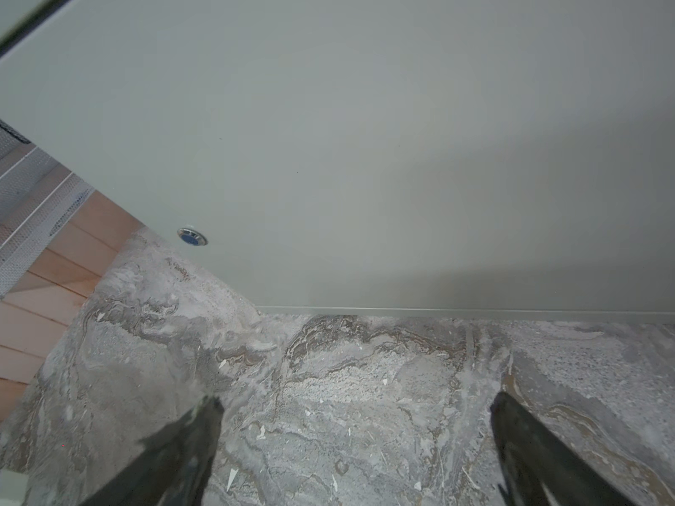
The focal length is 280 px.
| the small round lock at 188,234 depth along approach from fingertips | 18.7cm |
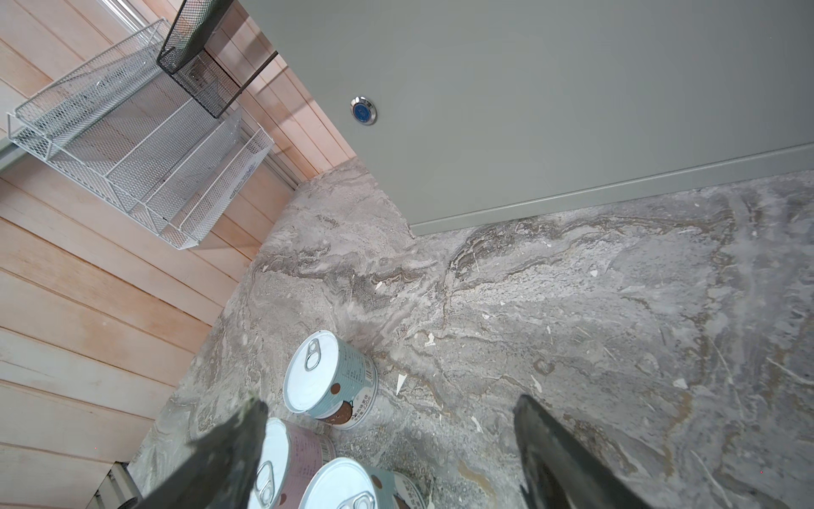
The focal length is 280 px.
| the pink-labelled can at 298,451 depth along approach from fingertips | 8.6cm |
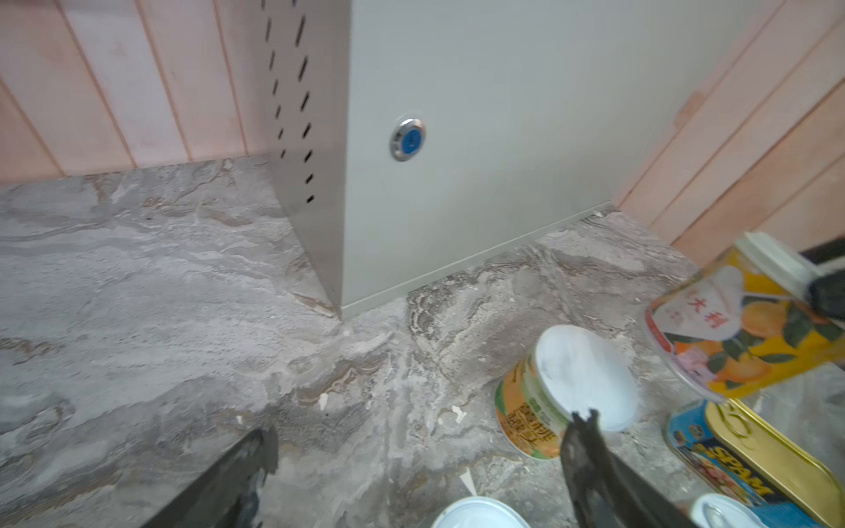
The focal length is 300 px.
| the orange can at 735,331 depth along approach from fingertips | 6.1cm |
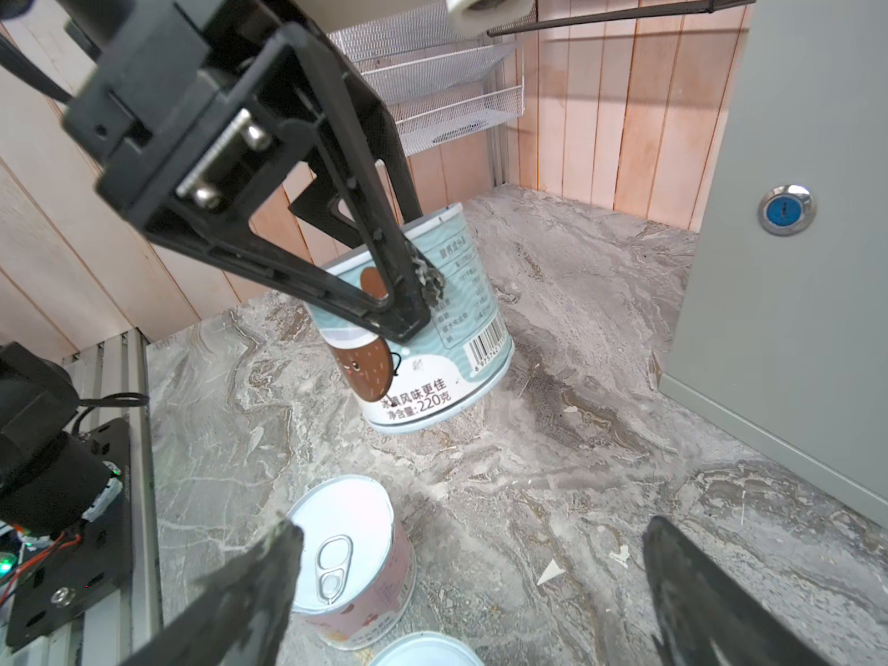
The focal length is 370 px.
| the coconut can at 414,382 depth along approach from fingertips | 4.9cm |
